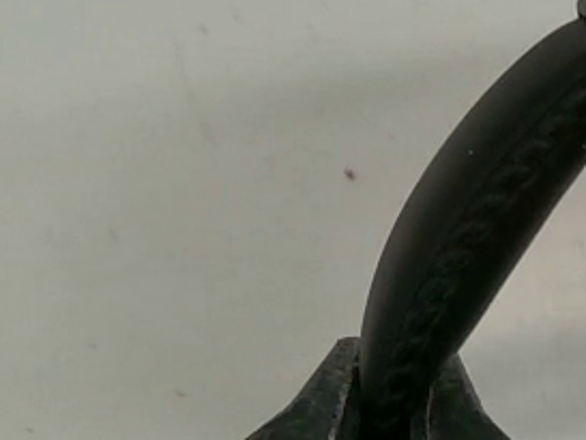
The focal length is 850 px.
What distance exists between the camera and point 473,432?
97mm

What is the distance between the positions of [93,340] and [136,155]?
8.7 centimetres

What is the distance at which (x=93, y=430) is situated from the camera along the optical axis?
0.391m

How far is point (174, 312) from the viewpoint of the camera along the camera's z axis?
39.4 centimetres

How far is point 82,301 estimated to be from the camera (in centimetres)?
40.3

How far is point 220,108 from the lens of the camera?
1.336 ft

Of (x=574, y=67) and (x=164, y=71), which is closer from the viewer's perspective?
(x=574, y=67)

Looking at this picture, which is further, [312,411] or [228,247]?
[228,247]

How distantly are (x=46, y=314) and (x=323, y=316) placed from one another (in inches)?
5.03

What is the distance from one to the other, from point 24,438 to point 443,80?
0.250 metres

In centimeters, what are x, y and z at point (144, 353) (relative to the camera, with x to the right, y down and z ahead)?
(-6.5, 6.0, 39.3)

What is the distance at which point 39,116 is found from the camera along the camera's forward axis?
1.391ft

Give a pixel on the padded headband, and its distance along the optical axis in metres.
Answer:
(479,185), 0.097 metres

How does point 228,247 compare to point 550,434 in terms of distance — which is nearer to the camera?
point 550,434

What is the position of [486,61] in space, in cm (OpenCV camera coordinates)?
(9.0, -7.4, 38.6)

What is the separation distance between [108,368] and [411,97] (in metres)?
0.185

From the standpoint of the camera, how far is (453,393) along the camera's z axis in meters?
0.112

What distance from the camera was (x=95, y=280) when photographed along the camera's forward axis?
40.4 centimetres
